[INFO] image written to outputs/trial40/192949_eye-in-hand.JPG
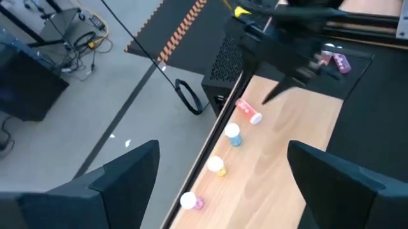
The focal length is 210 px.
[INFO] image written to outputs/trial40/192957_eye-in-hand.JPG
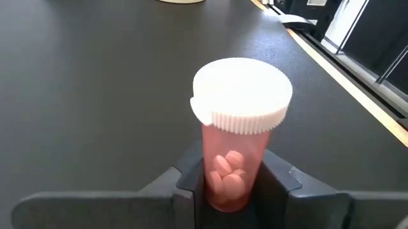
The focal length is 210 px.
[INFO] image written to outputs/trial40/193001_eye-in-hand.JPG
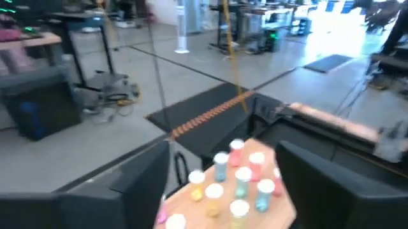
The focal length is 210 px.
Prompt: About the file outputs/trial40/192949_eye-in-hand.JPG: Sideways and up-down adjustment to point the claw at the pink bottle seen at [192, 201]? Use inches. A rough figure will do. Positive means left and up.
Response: [+1, -8]

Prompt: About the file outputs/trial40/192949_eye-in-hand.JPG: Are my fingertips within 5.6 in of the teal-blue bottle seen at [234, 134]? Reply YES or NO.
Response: NO

